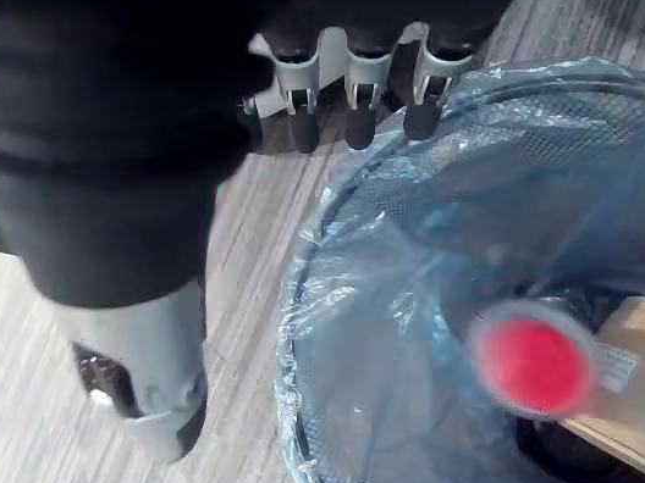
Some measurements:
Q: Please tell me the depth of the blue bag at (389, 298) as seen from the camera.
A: About 24.4 cm.
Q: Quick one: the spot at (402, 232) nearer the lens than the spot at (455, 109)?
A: No.
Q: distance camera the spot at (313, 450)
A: About 19.8 cm.
